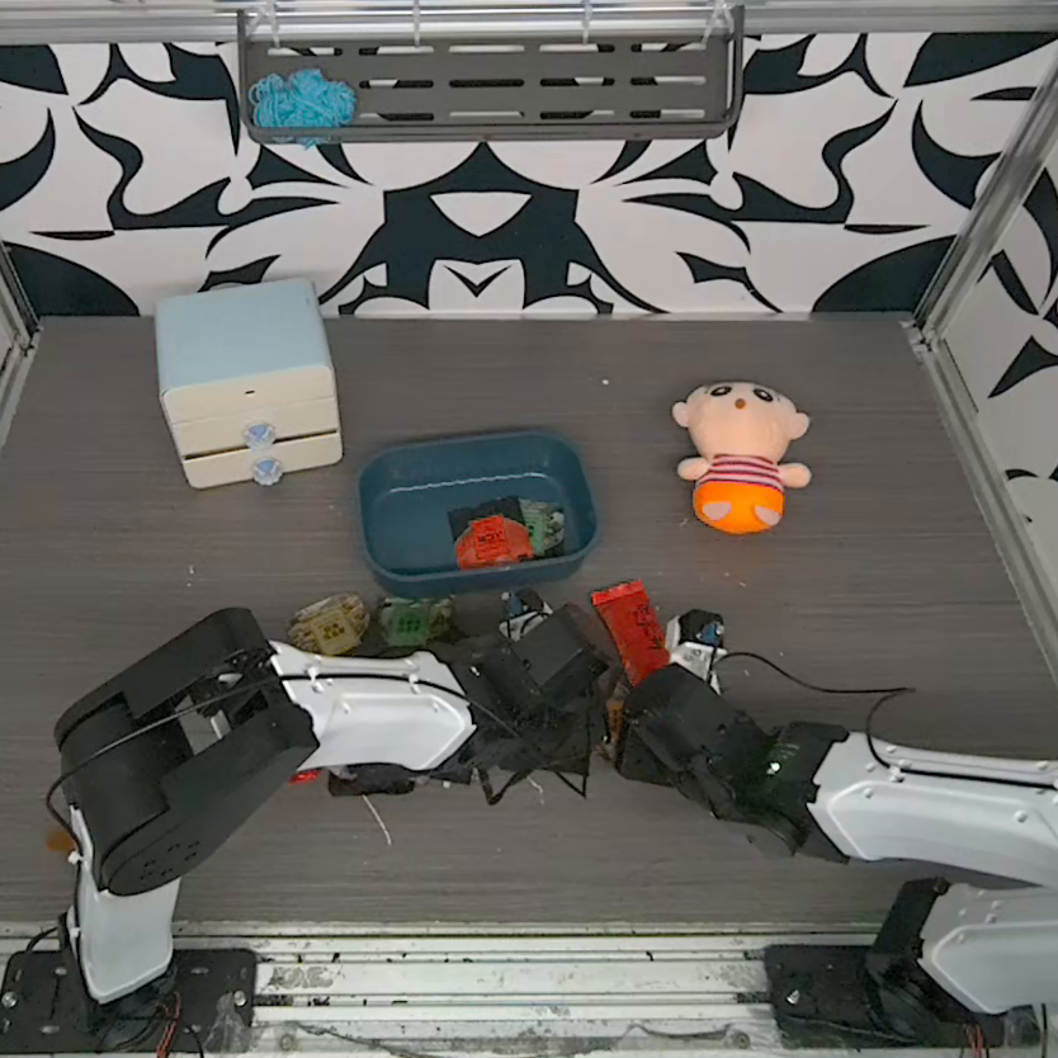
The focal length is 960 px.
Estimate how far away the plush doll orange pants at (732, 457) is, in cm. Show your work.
Real size ≈ 11.7 cm
Edges: (677, 463), (788, 451)
Size in pixels = sqrt((788 - 677)^2 + (463 - 451)^2) = 112 px
Depth = focal length * real size / size in pixels = 960 * 11.7 / 112 = 100.3 cm
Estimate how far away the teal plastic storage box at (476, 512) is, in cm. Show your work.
Real size ≈ 24.8 cm
Edges: (360, 512), (593, 512)
Size in pixels = 593 - 360 = 233 px
Depth = focal length * real size / size in pixels = 960 * 24.8 / 233 = 102.2 cm
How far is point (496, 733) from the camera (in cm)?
64.9
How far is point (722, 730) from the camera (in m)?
0.682
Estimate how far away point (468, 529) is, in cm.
102.1
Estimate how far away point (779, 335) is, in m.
1.249
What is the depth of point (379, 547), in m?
1.015
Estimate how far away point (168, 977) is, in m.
0.651
